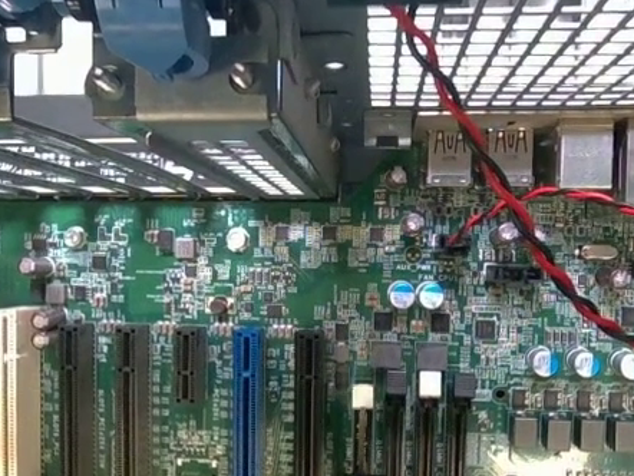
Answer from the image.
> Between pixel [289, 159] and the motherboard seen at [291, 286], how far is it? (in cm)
8.0
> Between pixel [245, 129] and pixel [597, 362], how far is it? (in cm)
14.1
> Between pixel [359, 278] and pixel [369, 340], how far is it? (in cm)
2.1
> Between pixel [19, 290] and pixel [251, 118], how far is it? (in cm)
15.8
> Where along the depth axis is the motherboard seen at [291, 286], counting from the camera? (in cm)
19.2
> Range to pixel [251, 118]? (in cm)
8.3
